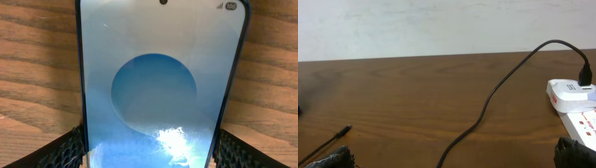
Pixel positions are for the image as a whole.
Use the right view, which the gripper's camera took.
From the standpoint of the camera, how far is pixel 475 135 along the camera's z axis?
12.73 inches

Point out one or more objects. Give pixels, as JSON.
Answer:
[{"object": "cable", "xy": [494, 89]}]

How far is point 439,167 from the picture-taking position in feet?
0.91

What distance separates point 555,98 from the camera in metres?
0.32

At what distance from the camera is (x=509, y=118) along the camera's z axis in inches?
13.76

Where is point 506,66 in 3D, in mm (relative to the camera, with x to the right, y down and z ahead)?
(153, -43, 513)

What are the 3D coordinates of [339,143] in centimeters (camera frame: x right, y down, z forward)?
(-18.4, 10.2, 34.4)

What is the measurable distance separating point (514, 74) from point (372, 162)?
1.165ft

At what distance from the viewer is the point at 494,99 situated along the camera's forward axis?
40.3cm

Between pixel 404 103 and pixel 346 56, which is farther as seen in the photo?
pixel 346 56

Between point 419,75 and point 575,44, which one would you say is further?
point 575,44

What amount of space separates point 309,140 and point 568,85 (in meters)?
0.45

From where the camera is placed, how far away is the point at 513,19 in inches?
21.53

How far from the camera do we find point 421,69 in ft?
1.82

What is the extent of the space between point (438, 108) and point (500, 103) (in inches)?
4.74

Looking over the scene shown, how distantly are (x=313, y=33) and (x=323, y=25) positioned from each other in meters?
0.05

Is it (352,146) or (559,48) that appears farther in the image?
(559,48)

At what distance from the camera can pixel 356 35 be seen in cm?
63.1
